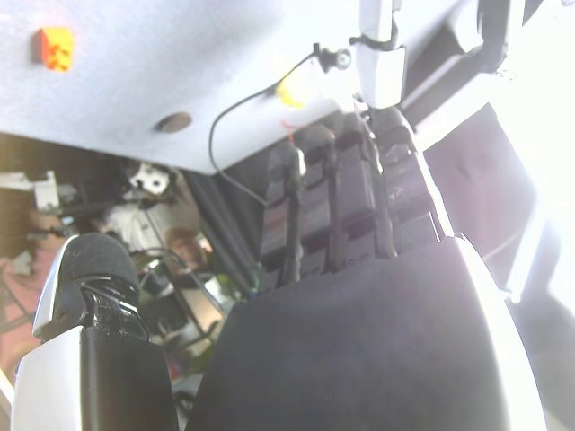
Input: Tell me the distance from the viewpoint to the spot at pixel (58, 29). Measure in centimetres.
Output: 20.6 cm.
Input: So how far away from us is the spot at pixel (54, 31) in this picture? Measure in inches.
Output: 8.0 in.
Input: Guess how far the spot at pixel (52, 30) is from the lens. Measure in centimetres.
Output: 20.3 cm.
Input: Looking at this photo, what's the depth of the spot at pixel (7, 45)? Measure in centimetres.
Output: 19.6 cm.
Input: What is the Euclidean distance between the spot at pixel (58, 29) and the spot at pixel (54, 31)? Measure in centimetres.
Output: 0.4 cm.
